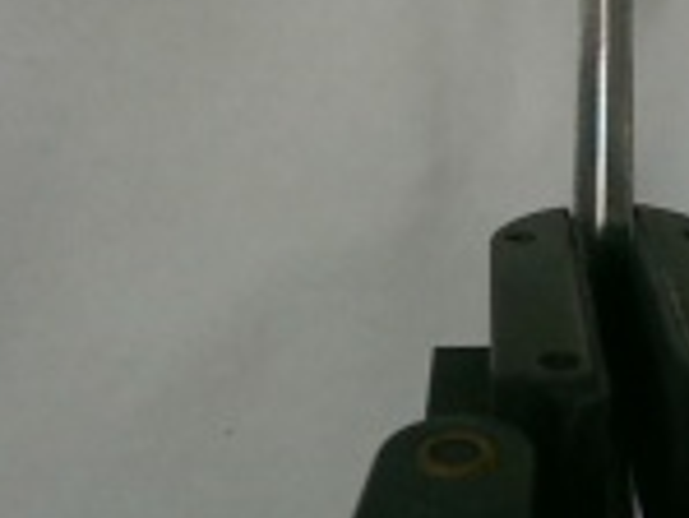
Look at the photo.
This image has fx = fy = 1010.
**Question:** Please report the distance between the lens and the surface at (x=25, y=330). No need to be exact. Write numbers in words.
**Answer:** fourteen centimetres

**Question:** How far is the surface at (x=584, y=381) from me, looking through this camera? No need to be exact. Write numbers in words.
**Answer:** seven centimetres

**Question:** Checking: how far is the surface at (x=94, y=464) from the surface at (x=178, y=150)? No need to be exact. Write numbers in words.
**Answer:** four centimetres

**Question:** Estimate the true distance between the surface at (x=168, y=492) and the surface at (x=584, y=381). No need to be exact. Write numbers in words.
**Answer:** eight centimetres

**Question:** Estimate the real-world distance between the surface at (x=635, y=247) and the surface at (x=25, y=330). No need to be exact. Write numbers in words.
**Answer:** eight centimetres

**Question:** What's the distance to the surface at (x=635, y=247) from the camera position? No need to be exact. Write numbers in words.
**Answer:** nine centimetres

